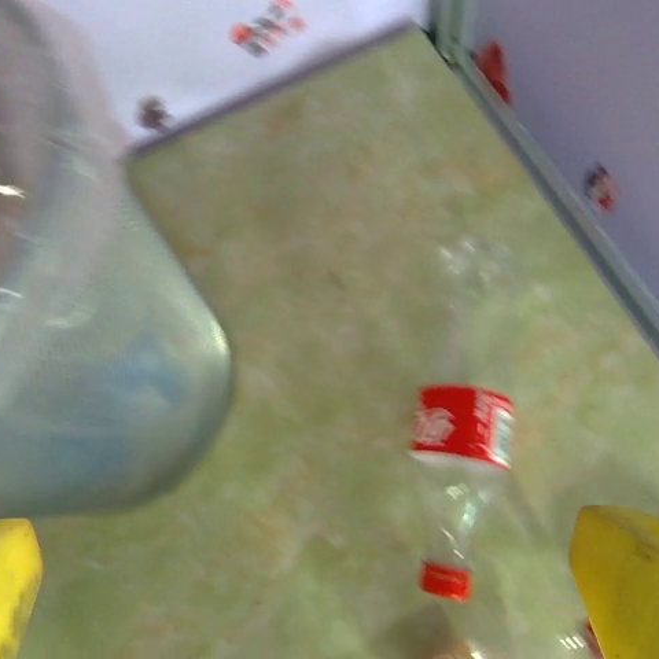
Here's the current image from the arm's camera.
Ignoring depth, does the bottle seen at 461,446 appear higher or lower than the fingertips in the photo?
Higher

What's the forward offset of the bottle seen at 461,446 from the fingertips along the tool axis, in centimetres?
Around 20.2 centimetres

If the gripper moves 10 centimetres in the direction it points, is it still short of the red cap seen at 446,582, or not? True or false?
True

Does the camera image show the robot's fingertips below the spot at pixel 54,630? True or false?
False

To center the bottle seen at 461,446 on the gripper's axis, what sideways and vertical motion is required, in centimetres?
10.3 centimetres to the right / 13.3 centimetres down

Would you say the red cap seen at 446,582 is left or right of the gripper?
Right

